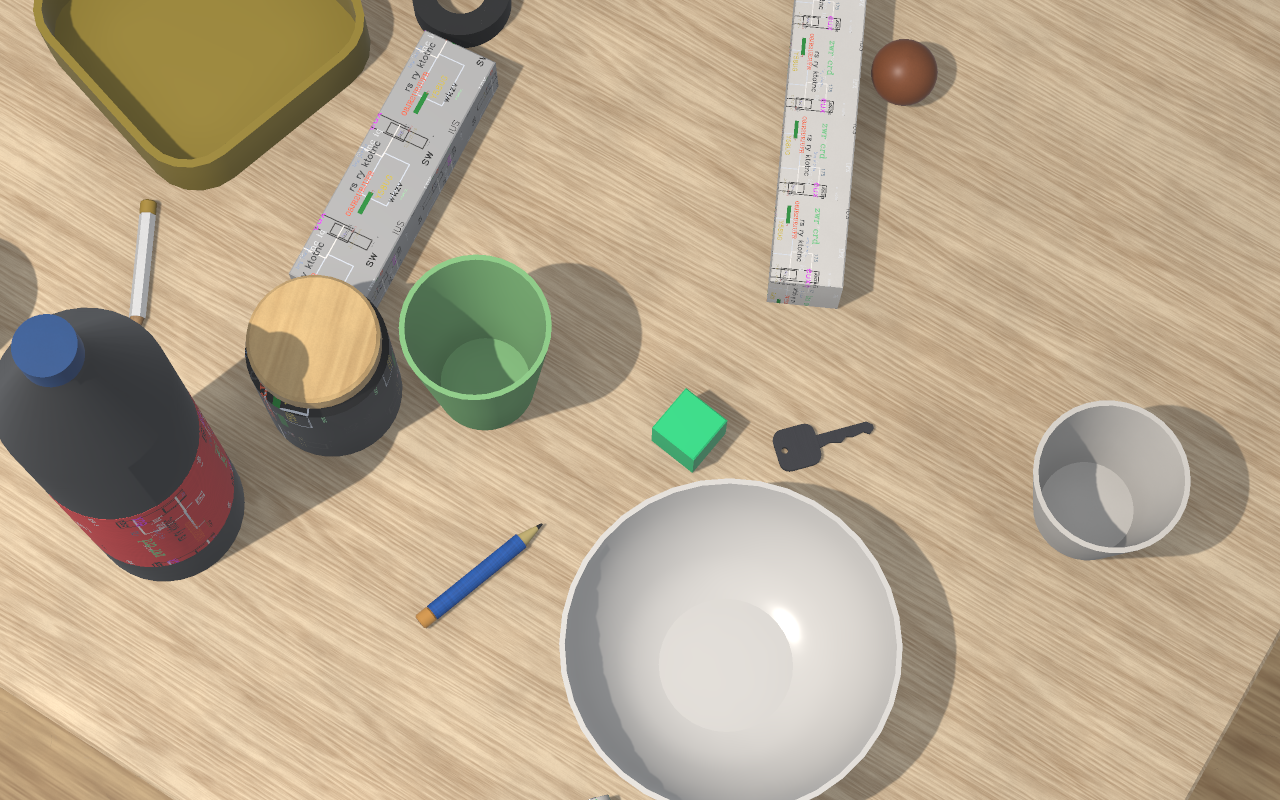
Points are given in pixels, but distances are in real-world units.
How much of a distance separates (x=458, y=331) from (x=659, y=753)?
269 mm

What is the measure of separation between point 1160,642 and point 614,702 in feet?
1.029

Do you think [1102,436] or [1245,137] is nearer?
[1102,436]

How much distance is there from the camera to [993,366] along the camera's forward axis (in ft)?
4.631

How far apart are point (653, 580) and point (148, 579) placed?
0.288 metres

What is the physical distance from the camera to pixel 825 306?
55.80 inches

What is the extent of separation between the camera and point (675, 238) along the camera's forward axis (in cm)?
143.2

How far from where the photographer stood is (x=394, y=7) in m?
1.472

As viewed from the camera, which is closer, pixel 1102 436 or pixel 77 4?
pixel 1102 436

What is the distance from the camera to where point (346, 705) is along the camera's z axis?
1353 millimetres

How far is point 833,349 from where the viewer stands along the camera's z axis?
1413 mm

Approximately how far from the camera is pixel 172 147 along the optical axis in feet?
4.730

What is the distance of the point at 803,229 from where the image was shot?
1.391 meters

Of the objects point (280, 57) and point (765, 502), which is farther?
point (280, 57)

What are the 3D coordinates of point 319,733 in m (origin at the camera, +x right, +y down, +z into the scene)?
(-0.180, 0.187, 1.348)

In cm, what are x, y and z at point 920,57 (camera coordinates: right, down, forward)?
(16.6, -20.3, 142.4)

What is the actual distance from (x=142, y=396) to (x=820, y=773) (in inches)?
16.61

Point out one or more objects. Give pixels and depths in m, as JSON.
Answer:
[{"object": "box", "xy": [817, 153], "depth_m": 1.404}, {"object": "jar", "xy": [323, 365], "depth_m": 1.294}]
